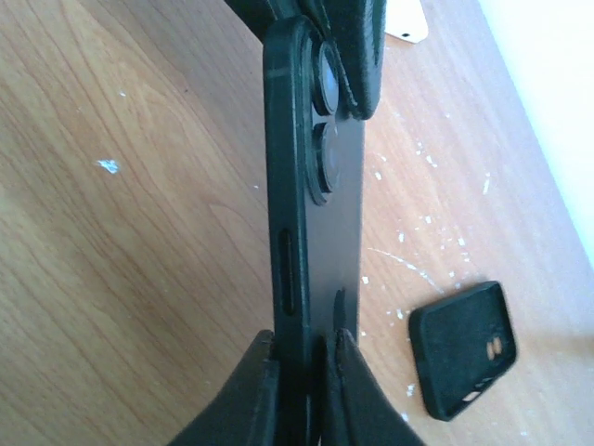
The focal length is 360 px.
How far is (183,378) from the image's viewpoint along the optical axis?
14.6 centimetres

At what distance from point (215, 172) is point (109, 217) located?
0.178ft

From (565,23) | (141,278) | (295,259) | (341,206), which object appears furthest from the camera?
(565,23)

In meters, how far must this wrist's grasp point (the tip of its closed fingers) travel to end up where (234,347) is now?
0.078

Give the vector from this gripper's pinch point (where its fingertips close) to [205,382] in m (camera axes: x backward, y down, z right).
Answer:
(-0.056, 0.035, -0.040)

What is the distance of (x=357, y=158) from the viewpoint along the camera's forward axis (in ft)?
0.412

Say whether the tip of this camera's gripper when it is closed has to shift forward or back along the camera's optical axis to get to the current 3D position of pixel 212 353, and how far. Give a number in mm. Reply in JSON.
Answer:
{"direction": "forward", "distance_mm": 61}

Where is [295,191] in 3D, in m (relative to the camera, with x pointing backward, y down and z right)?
(-0.072, -0.006, 0.000)

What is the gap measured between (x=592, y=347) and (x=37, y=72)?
2.360 feet

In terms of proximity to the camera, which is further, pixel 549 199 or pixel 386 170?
pixel 549 199

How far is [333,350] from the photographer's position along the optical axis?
0.081 meters

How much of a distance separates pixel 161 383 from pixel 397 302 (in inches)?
6.47

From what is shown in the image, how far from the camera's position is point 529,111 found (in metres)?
0.588

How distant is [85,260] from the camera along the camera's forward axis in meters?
0.133

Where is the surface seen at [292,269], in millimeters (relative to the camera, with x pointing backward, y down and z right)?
(-74, 10, -1)

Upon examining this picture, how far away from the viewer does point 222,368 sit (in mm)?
158

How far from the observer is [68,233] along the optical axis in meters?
0.131

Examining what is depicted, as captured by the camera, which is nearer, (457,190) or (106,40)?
(106,40)

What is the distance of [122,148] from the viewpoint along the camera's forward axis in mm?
150

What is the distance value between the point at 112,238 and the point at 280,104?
10.1cm

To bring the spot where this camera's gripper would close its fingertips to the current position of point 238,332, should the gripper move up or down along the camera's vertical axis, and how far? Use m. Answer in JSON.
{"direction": "down", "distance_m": 0.018}

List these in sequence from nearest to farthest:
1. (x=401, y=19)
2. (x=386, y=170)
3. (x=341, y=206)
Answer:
(x=341, y=206) → (x=386, y=170) → (x=401, y=19)

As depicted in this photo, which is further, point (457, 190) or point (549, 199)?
point (549, 199)

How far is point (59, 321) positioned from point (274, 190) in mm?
101

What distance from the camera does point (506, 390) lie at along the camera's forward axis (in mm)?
328

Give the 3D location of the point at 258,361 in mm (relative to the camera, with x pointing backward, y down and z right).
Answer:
(-73, 28, -8)

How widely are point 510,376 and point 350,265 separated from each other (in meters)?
0.321
